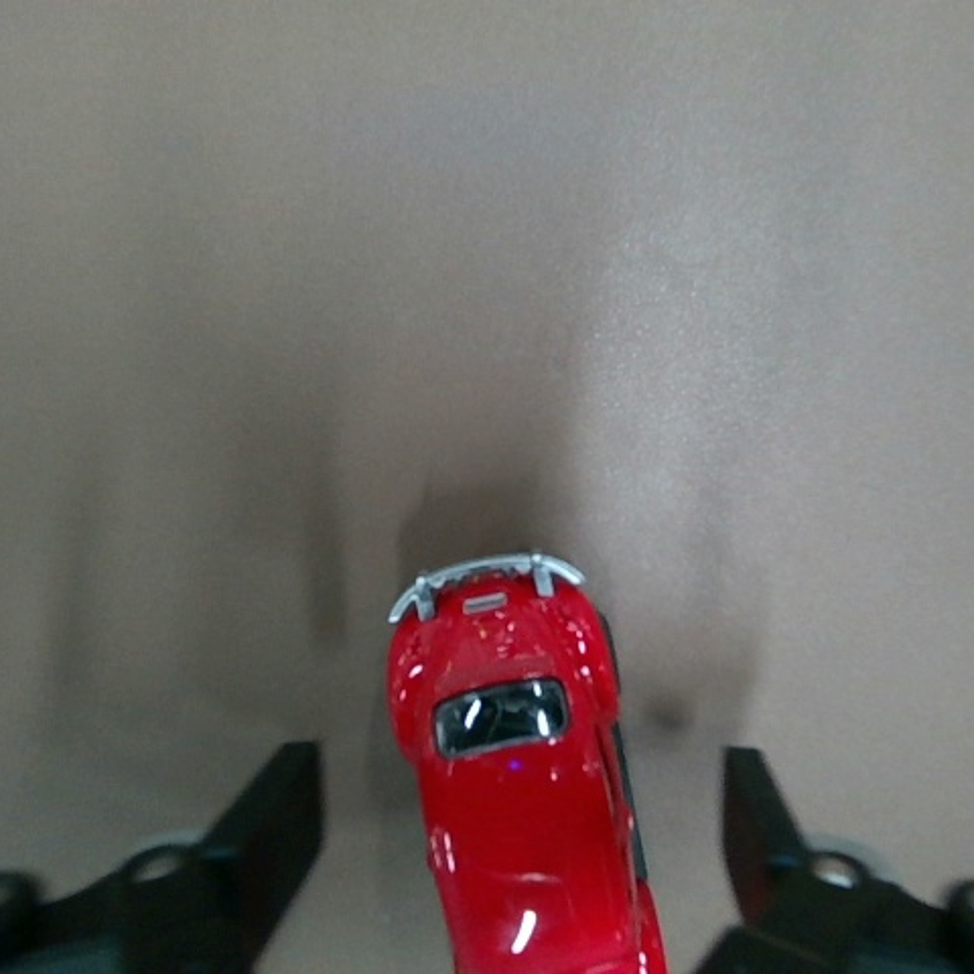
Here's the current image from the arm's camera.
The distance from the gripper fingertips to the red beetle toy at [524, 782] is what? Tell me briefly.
Approximately 1.1 inches.
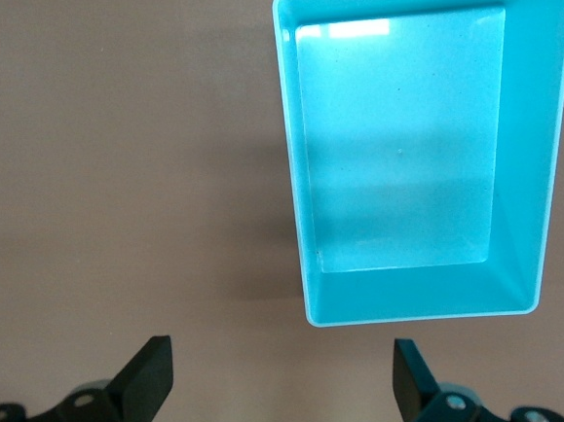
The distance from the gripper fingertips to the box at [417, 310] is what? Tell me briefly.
Approximately 10.5 inches.
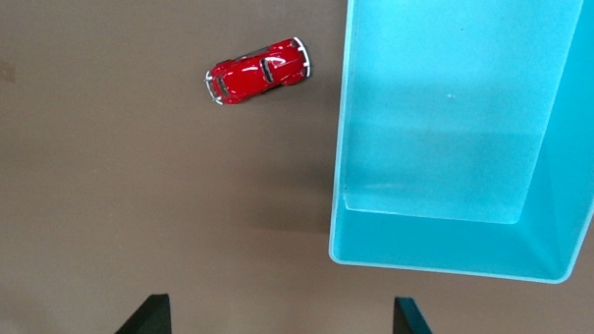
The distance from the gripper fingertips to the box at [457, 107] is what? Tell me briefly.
Approximately 13.2 inches.
